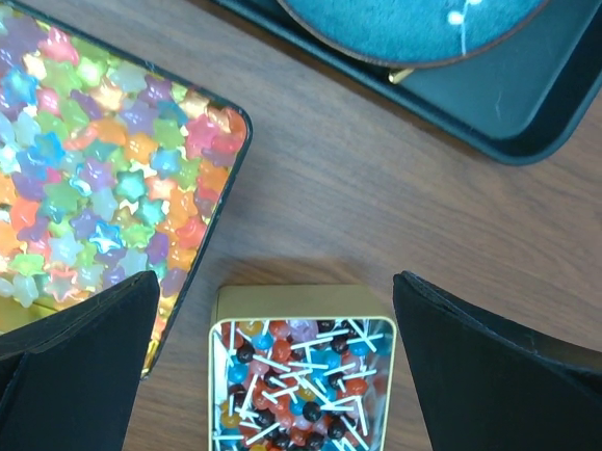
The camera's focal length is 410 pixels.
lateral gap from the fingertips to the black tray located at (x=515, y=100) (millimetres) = 161 right
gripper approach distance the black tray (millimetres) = 160
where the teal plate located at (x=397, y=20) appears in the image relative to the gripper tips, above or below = above
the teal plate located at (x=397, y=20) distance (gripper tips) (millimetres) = 181
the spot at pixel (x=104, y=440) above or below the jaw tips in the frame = below
